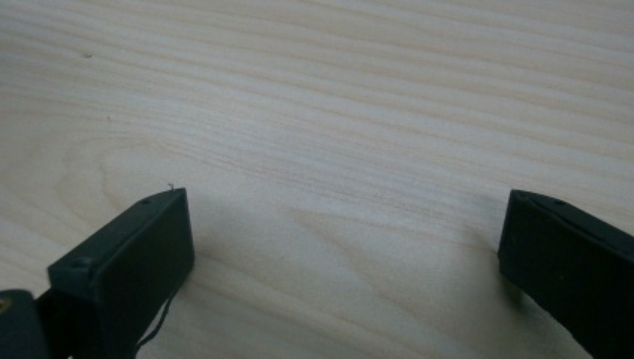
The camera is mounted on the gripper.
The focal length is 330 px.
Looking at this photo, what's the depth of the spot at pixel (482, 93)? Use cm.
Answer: 12.8
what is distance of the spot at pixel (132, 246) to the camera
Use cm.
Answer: 6.1
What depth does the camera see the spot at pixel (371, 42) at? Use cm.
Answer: 14.2
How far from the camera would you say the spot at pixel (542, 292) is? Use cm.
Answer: 7.4
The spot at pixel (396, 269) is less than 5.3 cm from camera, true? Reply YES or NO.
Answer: NO
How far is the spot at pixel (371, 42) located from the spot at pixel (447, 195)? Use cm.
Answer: 7.6
